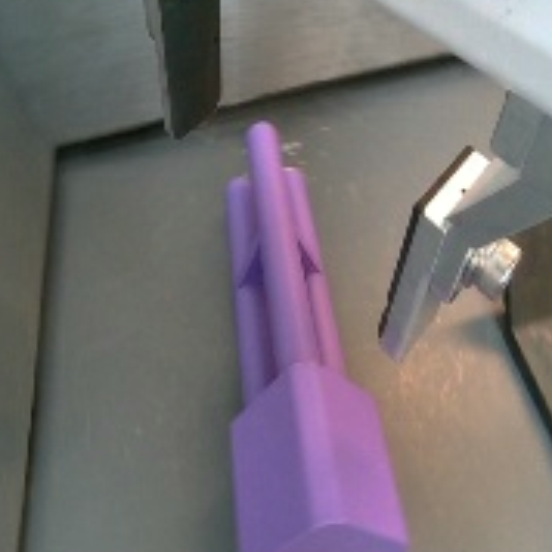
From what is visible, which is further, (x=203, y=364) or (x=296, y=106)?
(x=296, y=106)

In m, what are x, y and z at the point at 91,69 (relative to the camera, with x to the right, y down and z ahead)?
(-0.106, -0.089, 0.278)

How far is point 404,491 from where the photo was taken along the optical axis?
184 millimetres

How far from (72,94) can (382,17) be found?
186 millimetres

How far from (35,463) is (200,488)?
0.070 metres

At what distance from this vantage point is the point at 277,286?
7.17 inches

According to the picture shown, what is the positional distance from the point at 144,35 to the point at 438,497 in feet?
0.778

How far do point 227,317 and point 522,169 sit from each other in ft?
0.499

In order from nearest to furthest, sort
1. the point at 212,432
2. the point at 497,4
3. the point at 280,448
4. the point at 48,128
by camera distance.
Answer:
the point at 497,4 → the point at 280,448 → the point at 212,432 → the point at 48,128

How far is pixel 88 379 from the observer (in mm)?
211

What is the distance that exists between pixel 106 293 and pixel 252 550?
0.433 feet

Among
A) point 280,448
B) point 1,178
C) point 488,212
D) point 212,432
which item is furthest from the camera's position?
point 1,178

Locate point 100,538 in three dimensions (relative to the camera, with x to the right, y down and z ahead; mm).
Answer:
(-66, 75, 177)

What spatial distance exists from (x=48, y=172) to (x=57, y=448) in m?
0.125

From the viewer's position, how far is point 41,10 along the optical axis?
27.2 cm

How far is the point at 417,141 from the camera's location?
11.11 inches

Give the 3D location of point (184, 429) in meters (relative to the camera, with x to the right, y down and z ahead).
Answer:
(-0.038, 0.048, 0.199)

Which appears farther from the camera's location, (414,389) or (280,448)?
(414,389)

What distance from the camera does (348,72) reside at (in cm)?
29.6

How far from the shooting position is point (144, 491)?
0.611 feet

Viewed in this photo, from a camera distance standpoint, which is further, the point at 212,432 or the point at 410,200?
the point at 410,200

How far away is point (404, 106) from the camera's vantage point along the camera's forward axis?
0.976ft

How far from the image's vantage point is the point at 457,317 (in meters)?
0.222
